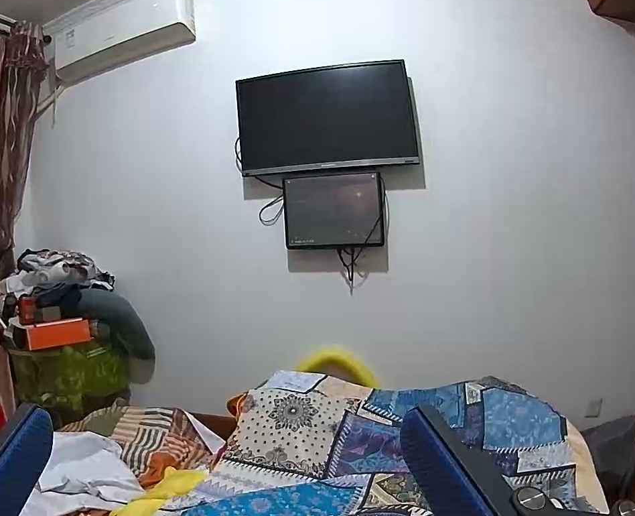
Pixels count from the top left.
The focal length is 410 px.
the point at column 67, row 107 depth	6.4 feet.
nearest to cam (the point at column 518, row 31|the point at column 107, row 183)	The point at column 518, row 31.
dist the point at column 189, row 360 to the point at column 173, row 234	2.0 feet.
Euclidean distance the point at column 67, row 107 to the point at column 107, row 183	2.0 feet.
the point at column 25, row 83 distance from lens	6.1 feet.
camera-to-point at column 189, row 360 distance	6.1 feet.
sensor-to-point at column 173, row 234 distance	6.1 feet.
